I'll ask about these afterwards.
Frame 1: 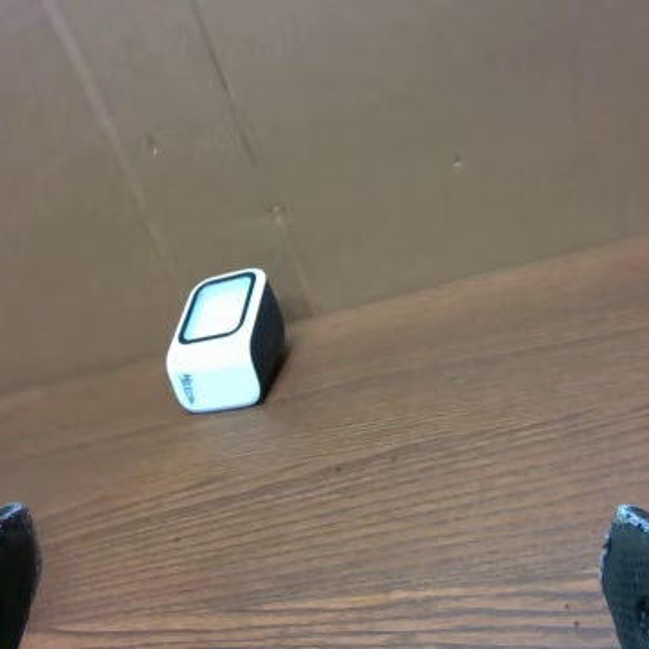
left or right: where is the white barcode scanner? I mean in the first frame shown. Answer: Left.
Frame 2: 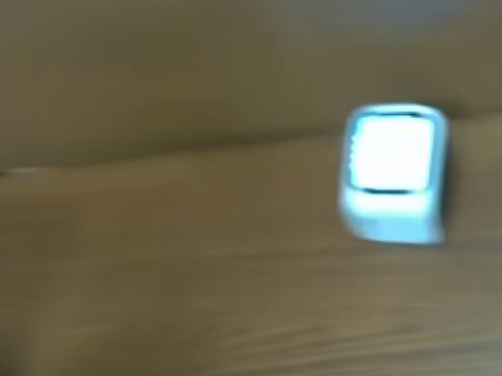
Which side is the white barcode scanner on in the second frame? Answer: Right.
